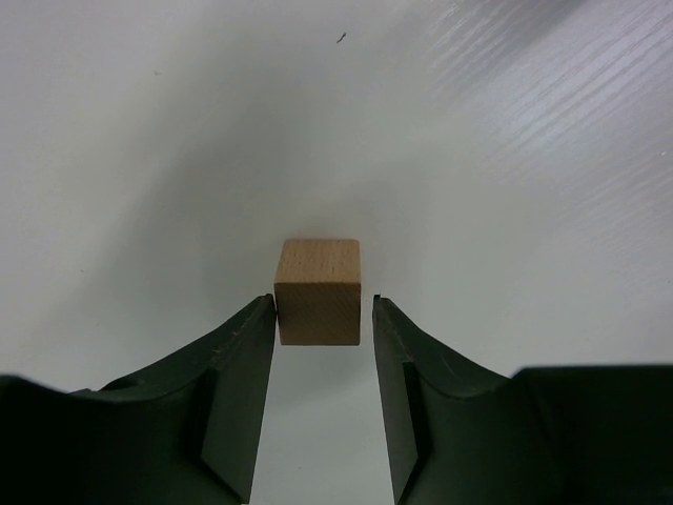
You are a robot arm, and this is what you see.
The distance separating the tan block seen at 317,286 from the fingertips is 0.6in.
